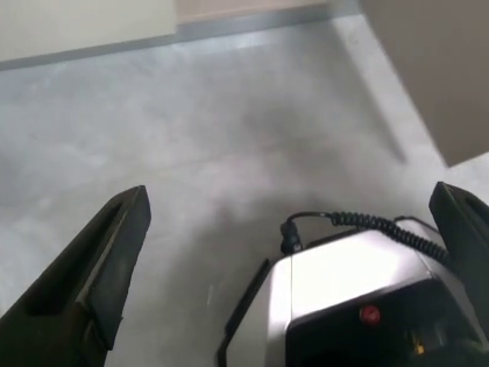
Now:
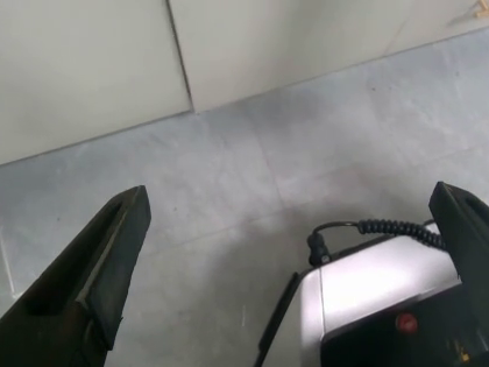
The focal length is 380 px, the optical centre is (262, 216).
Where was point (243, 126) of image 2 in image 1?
[226, 63]
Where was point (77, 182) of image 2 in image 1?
[53, 100]
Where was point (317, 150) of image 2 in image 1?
[296, 94]
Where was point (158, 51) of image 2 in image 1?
out of view
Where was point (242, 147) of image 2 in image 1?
[224, 83]
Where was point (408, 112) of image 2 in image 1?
[385, 67]
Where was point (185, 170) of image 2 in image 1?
[165, 100]
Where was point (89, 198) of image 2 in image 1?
[65, 118]
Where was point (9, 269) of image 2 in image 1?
out of view
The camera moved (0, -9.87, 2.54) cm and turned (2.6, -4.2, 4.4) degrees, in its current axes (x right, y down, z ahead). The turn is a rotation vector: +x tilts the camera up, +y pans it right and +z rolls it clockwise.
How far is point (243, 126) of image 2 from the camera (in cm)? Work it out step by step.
Match in image 1: (226, 63)
Lens distortion: small
With the camera's turn undone = (226, 63) rotated by (-2.6, 4.2, -4.4) degrees = (244, 85)
Parallax in y = 85 - 126 = -41 px
Pixels from centre = 85 - 216 = -131 px
Depth = (focal length * move down - pixels from centre * move ahead) / parallax = (380 * (-9.87) - (-131) * 2.54) / (-41) = (-3750.6 - (-332.74)) / (-41) = -3417.86 / (-41) = 83.4 cm
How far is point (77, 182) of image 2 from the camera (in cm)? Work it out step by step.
Match in image 1: (53, 100)
Lens distortion: small
With the camera's turn undone = (53, 100) rotated by (-2.6, 4.2, -4.4) degrees = (83, 137)
Parallax in y = 137 - 182 = -45 px
Pixels from centre = 137 - 216 = -79 px
Depth = (focal length * move down - pixels from centre * move ahead) / parallax = (380 * (-9.87) - (-79) * 2.54) / (-45) = (-3750.6 - (-200.66)) / (-45) = -3549.94 / (-45) = 78.9 cm
